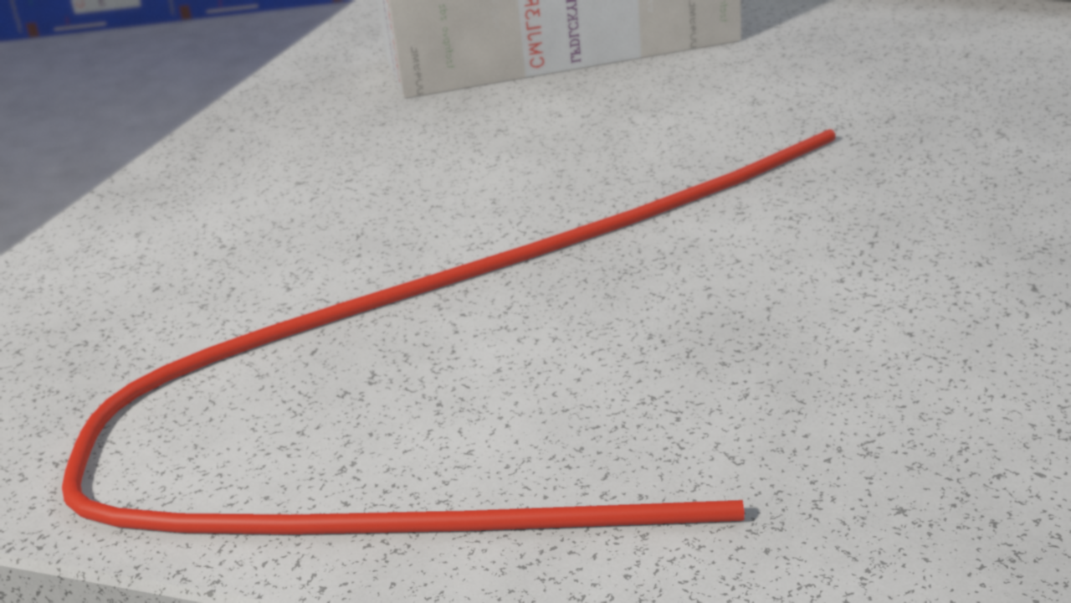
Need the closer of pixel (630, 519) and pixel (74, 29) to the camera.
Pixel (630, 519).
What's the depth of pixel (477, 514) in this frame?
Around 32.1 centimetres.
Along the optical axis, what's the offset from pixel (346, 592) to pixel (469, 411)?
Around 6.0 centimetres.
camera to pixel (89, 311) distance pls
Around 44.0 centimetres.
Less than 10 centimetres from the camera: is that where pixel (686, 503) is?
No.
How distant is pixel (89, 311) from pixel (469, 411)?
Around 15.0 centimetres.
